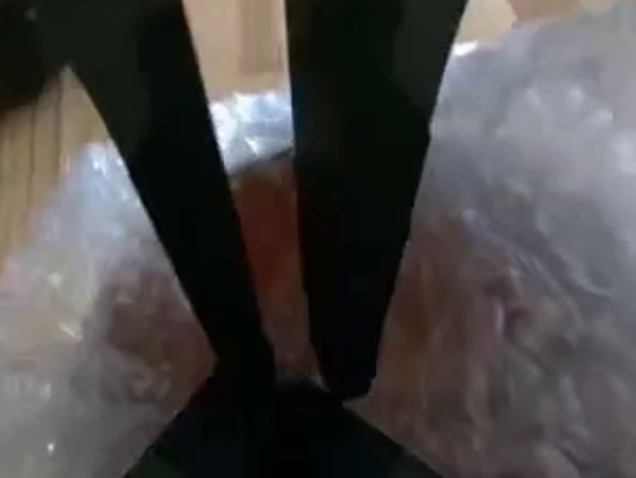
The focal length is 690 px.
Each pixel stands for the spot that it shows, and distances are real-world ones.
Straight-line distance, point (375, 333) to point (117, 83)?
4.6 cm.
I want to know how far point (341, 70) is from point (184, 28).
1.9 cm.
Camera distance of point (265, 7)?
29.1 cm.
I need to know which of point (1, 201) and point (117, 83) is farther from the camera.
Point (1, 201).
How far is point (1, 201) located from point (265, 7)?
13.4 cm.
